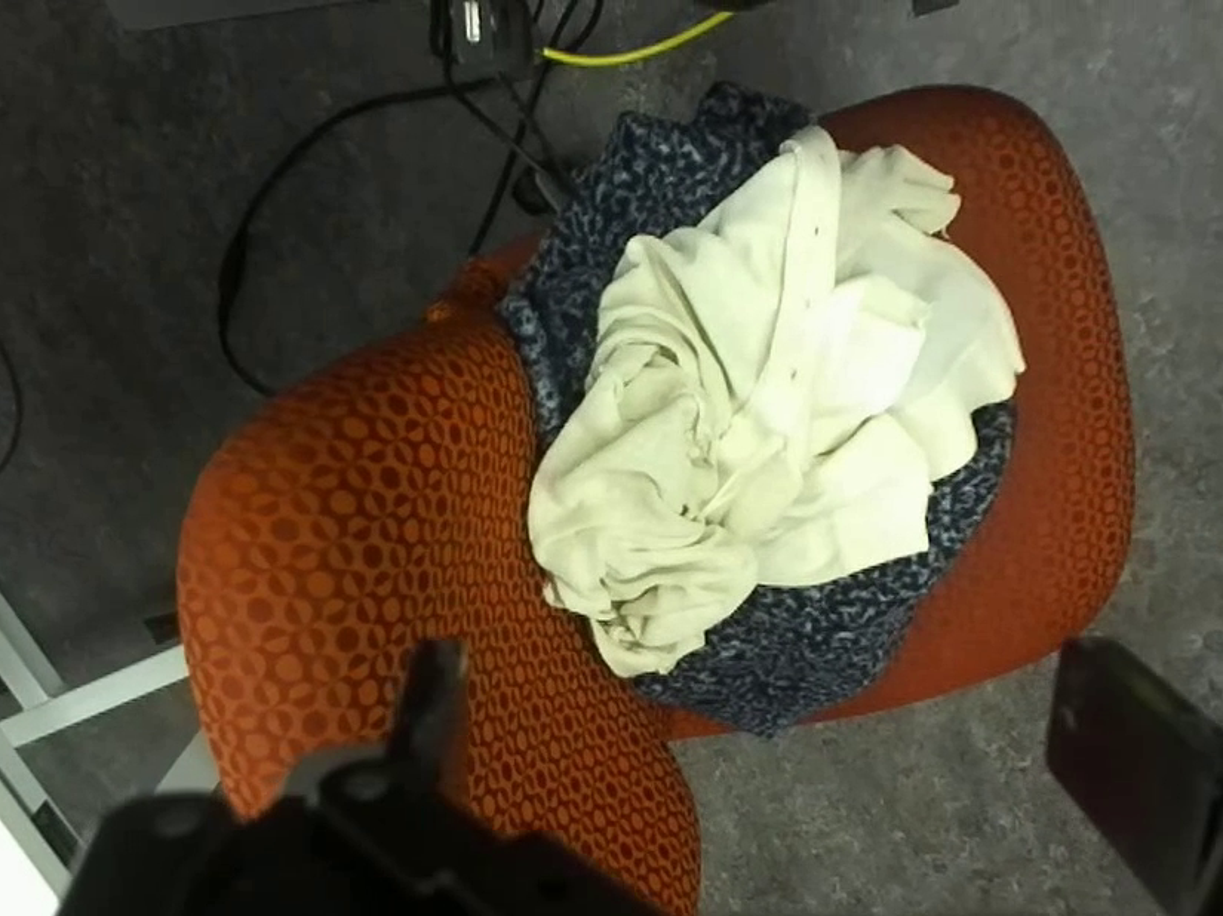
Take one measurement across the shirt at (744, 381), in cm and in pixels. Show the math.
Real size: about 27.7 cm
Edge pixels: (673, 230), (838, 579)
Size in pixels = sqrt((838 - 673)^2 + (579 - 230)^2) = 386 px
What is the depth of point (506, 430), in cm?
65.2
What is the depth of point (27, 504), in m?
1.598
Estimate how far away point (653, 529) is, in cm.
69.4
